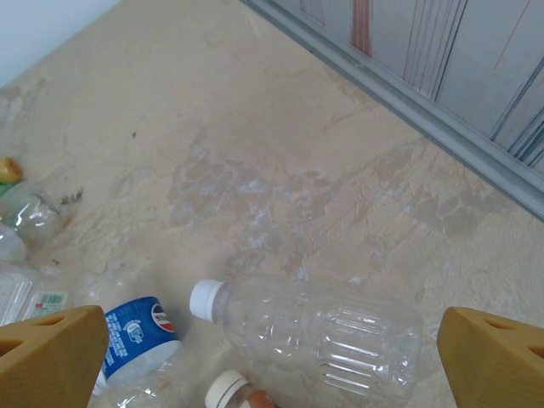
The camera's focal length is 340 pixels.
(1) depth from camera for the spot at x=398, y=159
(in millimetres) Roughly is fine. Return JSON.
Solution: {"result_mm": 307}
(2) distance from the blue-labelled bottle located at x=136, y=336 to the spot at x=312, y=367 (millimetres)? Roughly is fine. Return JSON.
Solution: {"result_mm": 129}
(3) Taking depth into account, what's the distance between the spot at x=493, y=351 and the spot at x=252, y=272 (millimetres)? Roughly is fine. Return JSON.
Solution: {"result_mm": 236}
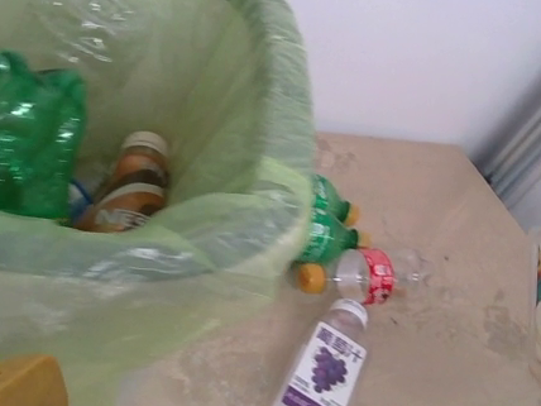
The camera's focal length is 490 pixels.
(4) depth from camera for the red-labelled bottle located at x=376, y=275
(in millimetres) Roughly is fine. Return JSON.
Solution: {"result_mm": 513}
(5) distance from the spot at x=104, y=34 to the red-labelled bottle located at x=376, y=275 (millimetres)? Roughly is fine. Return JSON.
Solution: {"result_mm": 345}
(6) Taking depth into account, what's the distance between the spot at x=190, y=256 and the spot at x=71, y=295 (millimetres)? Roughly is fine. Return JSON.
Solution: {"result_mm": 29}
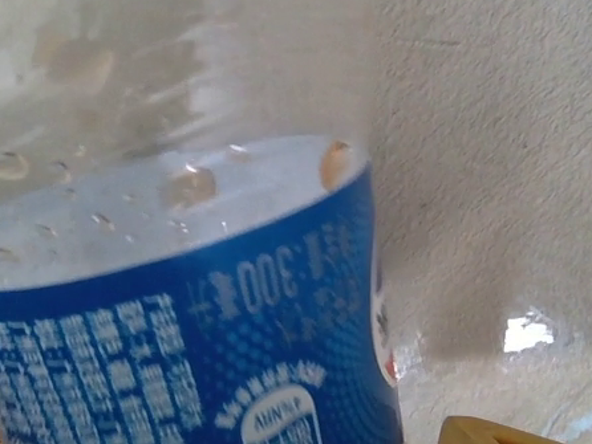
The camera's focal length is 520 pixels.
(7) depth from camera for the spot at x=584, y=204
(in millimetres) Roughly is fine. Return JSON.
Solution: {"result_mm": 97}
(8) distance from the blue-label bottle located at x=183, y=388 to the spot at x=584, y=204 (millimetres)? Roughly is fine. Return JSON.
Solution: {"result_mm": 78}
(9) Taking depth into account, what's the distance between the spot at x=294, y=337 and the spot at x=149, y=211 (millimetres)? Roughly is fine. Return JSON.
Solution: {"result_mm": 23}
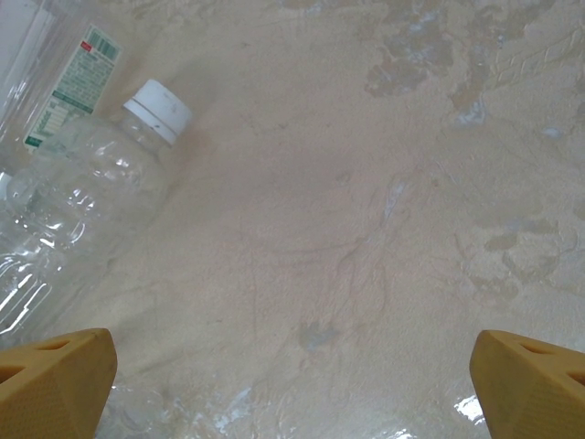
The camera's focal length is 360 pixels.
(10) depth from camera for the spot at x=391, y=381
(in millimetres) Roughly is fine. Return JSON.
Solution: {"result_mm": 197}
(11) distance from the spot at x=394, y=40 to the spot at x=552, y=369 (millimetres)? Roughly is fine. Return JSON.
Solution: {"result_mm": 214}
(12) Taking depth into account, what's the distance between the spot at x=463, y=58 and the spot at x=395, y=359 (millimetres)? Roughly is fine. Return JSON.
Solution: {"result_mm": 187}
